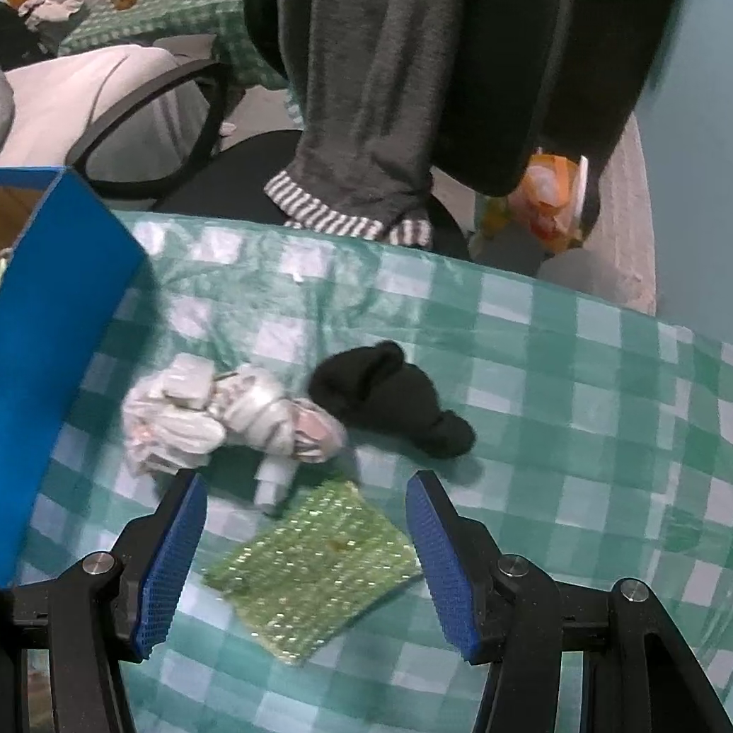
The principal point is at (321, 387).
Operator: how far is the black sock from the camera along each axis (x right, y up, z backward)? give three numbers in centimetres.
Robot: 4.8, -1.6, -22.8
